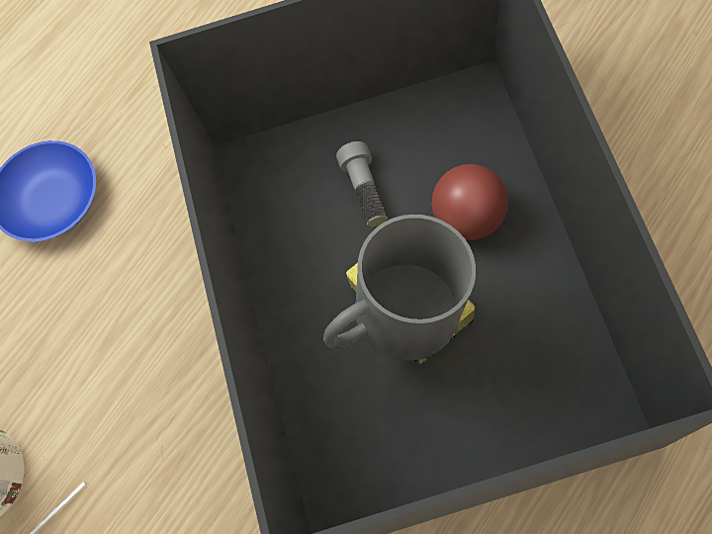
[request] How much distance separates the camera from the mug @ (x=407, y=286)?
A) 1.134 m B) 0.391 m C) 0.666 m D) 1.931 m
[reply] C) 0.666 m
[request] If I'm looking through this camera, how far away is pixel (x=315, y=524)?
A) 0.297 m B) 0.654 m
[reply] B) 0.654 m
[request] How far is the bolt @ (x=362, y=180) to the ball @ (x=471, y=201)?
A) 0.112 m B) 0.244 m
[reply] A) 0.112 m
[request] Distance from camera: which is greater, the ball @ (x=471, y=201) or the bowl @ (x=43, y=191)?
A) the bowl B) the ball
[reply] A) the bowl
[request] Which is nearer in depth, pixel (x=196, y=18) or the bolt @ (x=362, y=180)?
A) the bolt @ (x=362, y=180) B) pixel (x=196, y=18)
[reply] A) the bolt @ (x=362, y=180)
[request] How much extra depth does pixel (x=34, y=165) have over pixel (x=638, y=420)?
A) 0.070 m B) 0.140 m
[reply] B) 0.140 m
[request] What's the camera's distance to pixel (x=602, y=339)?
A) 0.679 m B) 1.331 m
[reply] A) 0.679 m
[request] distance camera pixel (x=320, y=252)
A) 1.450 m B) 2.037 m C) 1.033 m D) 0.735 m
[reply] D) 0.735 m
